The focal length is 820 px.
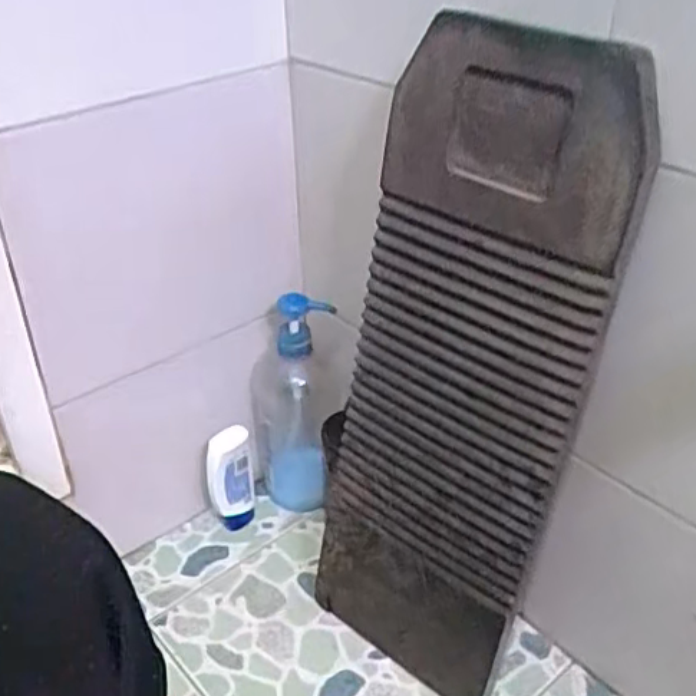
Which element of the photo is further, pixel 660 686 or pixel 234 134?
pixel 234 134

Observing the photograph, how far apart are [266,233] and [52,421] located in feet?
1.166

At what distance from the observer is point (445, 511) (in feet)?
2.213

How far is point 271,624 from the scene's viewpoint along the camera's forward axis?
0.804 metres

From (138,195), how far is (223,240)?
0.217 m

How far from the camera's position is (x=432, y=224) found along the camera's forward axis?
1.958ft

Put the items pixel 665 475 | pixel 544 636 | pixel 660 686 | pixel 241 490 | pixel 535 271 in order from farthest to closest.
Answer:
pixel 241 490
pixel 544 636
pixel 660 686
pixel 665 475
pixel 535 271

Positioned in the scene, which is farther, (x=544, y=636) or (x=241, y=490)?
(x=241, y=490)

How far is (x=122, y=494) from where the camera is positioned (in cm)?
88.0

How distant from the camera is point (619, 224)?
510 mm

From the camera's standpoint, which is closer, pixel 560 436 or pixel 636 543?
pixel 560 436

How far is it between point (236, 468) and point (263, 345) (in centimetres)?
13.2

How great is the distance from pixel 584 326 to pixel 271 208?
48.2 centimetres

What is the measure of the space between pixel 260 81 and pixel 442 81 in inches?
10.39

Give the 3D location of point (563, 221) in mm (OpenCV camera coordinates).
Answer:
(138, -81, 530)

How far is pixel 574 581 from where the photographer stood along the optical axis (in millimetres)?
752

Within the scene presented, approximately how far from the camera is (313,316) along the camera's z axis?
83.9cm

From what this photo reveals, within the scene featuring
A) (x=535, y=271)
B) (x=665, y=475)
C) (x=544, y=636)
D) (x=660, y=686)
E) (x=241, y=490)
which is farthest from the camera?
(x=241, y=490)

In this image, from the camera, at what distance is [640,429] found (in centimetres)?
61.8

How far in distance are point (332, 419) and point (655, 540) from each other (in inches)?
13.30

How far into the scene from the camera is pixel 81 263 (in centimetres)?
92.7

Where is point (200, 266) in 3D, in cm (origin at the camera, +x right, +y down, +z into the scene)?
(-17.4, -9.6, 96.7)

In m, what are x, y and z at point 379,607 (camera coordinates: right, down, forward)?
(0.029, 0.242, 0.765)
